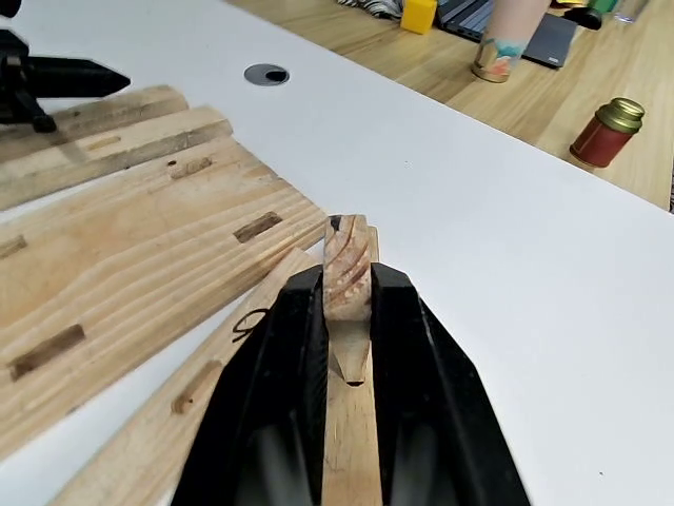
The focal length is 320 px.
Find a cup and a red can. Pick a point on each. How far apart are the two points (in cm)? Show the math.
Cup: at (496, 54), depth ~ 48.4 cm
Red can: at (601, 131), depth ~ 39.0 cm
Gap in the image plane ~ 17.7 cm
Depth gap = 48.4 - 39.0 = 9.4 cm
Total distance = sqrt(gap in the image plane**2 + depth gap**2) = sqrt(17.7**2 + 9.4**2) = 20.0 cm
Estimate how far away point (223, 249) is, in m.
0.238
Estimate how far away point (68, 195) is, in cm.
25.5
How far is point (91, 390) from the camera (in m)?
0.179
